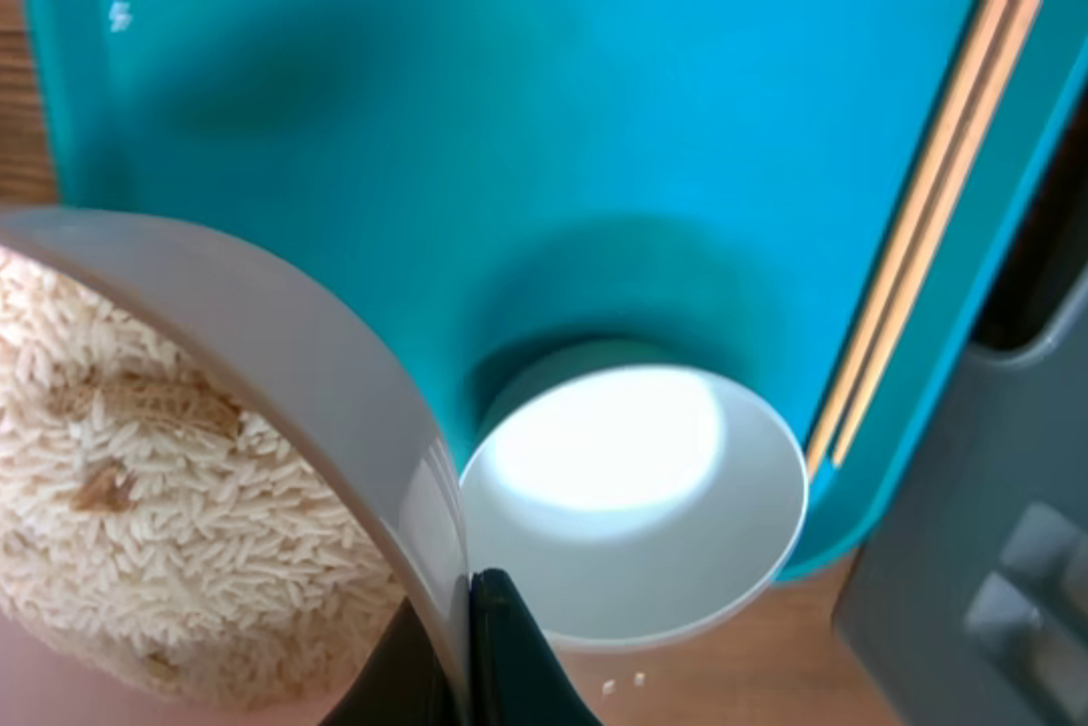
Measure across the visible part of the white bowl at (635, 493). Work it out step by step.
Physical size ≈ 11.5 cm
Opposite edges: (565, 649), (692, 370)
Size in the image = √((692 − 565)² + (649 − 370)²) = 307 px
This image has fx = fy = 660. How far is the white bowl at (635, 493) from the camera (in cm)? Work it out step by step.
Depth = focal length × physical size / size in the image = 660 × 11.5 / 307 = 24.7 cm
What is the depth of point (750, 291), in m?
0.23
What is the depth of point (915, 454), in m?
0.26
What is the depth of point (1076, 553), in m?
0.20
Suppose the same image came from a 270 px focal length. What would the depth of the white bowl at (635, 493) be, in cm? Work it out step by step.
Depth = focal length × physical size / size in the image = 270 × 11.5 / 307 = 10.1 cm
